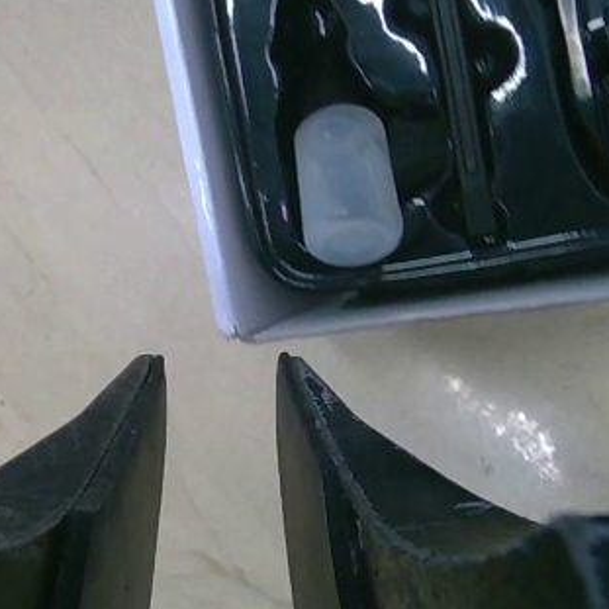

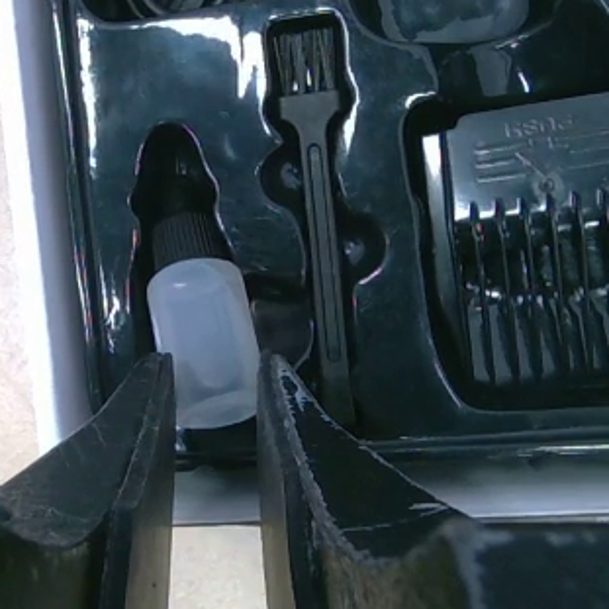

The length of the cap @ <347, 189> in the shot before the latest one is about 3.6 cm.
